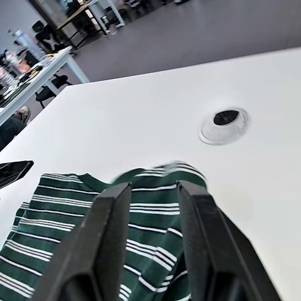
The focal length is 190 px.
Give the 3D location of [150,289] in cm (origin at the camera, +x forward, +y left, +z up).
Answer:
(15.5, 0.0, -11.9)

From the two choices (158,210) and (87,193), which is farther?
(87,193)

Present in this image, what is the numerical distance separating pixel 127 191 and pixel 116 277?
3.3 cm

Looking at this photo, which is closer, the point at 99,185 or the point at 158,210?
the point at 158,210

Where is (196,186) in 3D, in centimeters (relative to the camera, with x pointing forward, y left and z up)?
(8.3, -2.1, -1.6)

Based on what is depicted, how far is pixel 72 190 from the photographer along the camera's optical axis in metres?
0.32

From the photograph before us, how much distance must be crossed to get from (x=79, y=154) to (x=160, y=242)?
0.885 feet

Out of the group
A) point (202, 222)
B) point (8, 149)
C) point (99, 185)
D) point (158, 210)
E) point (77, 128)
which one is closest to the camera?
point (202, 222)

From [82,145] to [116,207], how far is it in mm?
360

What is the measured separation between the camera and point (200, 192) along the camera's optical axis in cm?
7.7

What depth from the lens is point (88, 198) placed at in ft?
0.96

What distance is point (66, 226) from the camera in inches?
10.83

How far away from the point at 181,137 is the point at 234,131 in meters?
0.07

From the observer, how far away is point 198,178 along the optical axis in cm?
20.7

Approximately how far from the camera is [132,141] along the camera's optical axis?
33.0 cm

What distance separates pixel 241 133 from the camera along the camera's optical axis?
0.723 feet

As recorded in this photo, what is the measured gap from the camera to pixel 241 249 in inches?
2.19

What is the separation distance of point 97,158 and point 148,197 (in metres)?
0.16

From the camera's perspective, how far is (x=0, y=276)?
10.57 inches

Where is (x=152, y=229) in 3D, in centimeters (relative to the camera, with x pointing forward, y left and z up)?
(19.7, -0.2, -8.4)

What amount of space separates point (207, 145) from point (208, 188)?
0.199 ft

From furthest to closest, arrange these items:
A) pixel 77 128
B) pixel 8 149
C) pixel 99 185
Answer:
pixel 8 149 → pixel 77 128 → pixel 99 185
